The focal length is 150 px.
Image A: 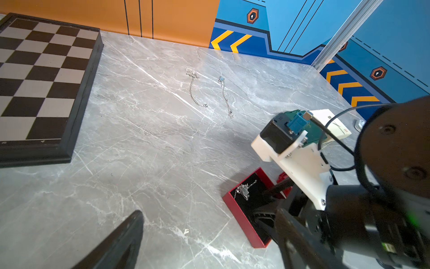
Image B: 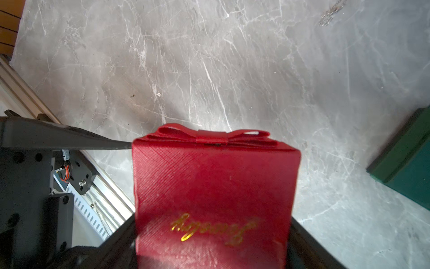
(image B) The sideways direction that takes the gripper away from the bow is right.
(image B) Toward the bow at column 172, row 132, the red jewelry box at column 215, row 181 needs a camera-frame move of 2.2 cm left, 2.2 cm up and 0.4 cm forward.
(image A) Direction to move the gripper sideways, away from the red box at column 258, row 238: left.
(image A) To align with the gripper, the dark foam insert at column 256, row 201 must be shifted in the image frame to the left.
